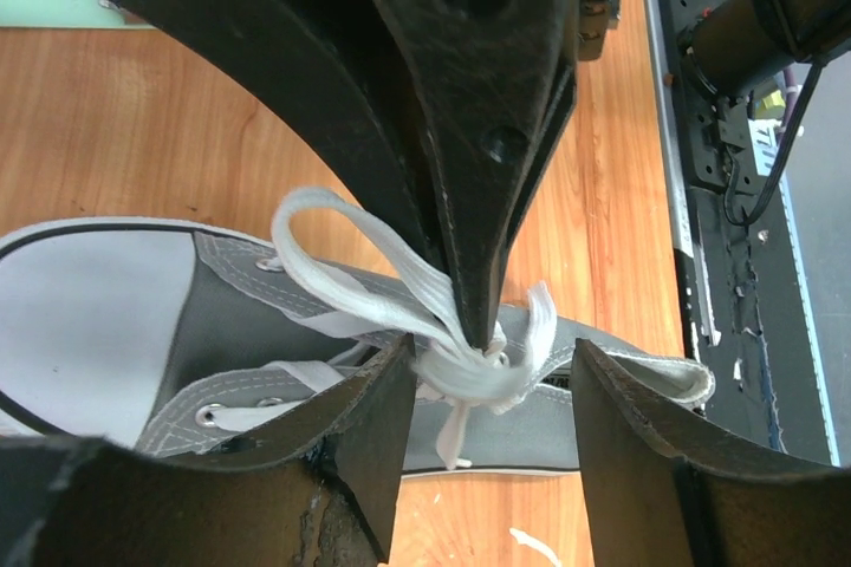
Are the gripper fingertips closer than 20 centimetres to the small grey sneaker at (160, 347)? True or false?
true
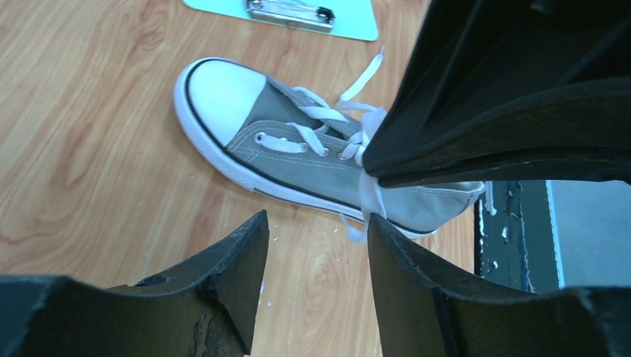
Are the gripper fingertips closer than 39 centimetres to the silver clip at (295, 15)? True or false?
true
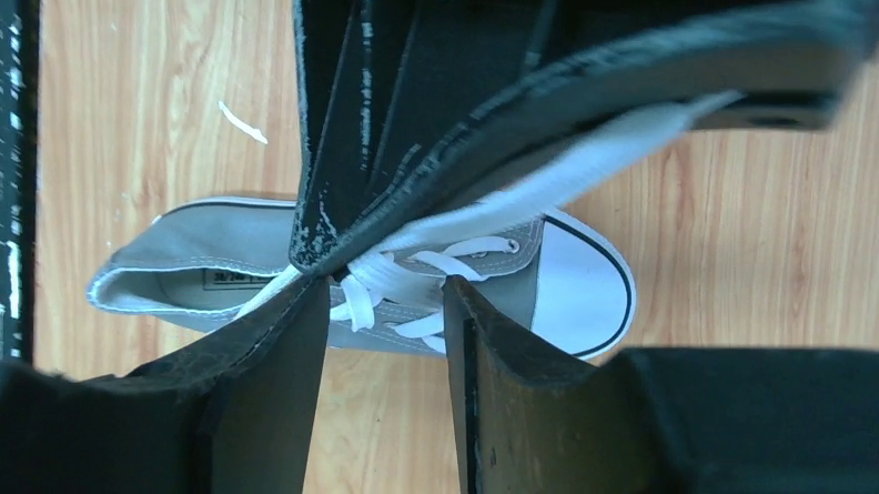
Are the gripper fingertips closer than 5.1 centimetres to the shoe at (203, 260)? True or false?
false
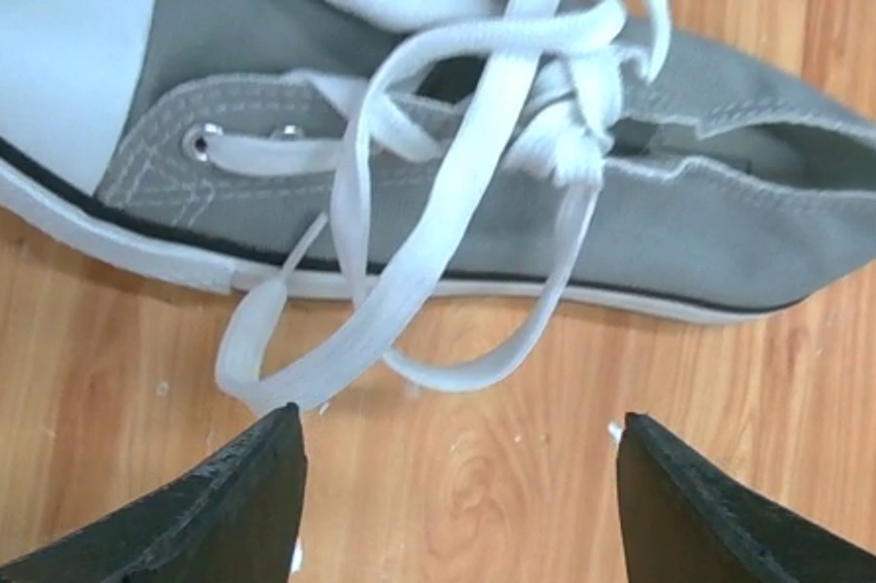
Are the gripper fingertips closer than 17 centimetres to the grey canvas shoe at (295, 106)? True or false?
true
